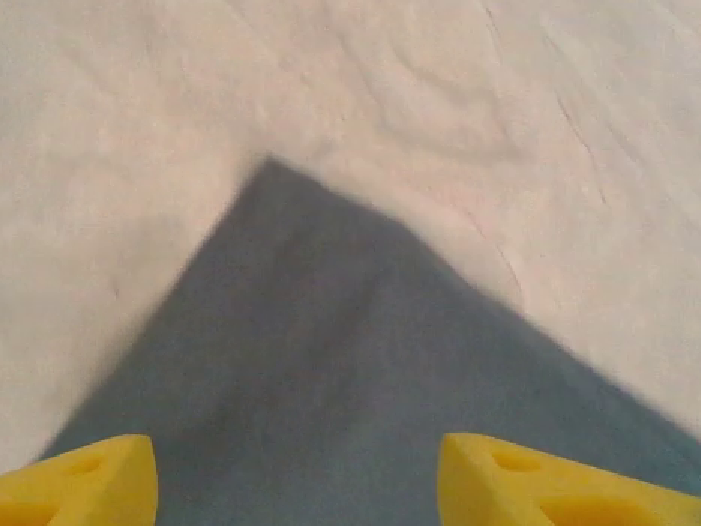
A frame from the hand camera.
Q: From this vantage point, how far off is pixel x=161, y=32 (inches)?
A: 7.6 in
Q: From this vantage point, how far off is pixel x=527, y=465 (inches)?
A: 3.2 in
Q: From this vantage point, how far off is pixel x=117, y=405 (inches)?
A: 7.5 in
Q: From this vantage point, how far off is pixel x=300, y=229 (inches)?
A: 8.3 in
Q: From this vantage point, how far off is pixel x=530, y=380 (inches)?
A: 9.6 in
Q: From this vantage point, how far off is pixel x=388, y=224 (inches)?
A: 8.7 in
